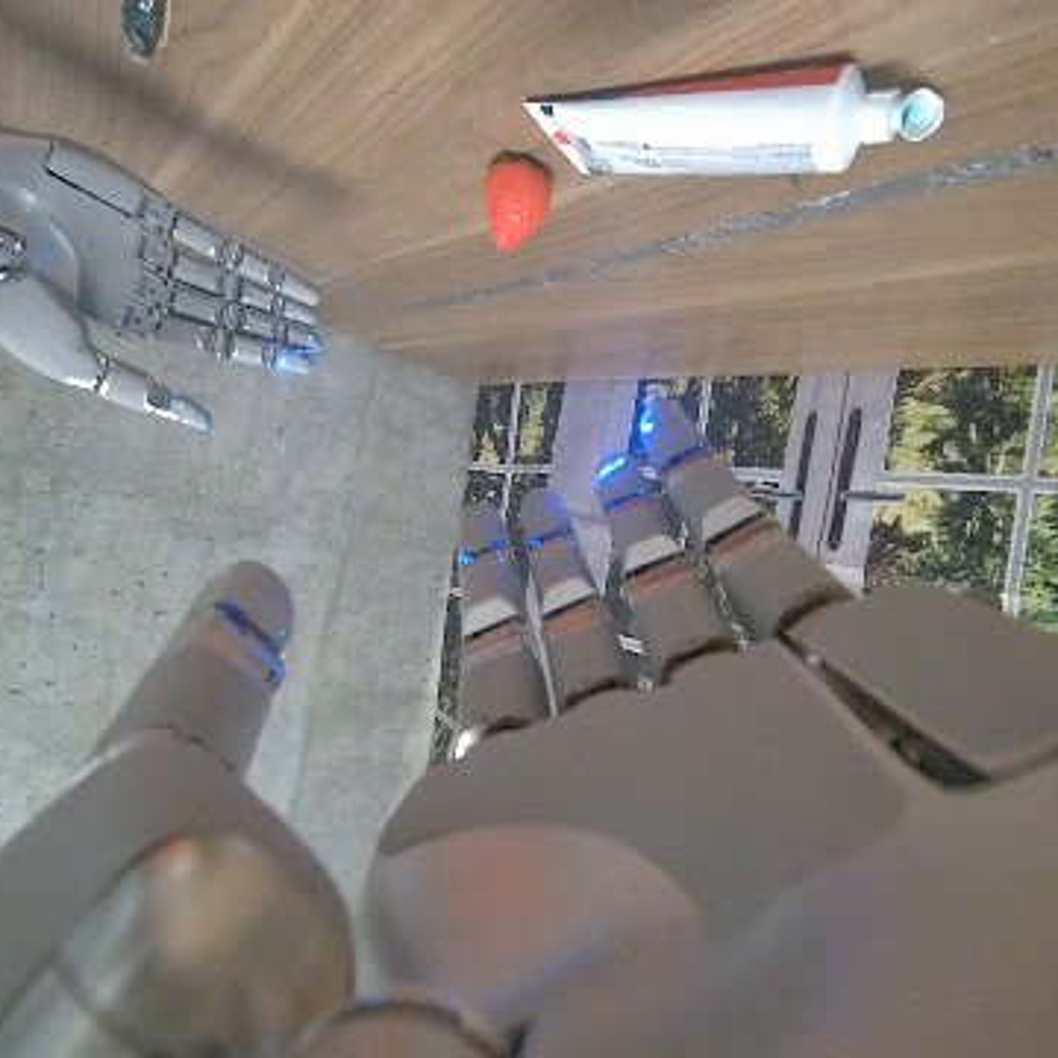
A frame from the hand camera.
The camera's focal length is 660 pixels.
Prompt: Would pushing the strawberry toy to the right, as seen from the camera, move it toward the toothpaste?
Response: yes

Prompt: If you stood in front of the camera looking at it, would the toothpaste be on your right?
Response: no

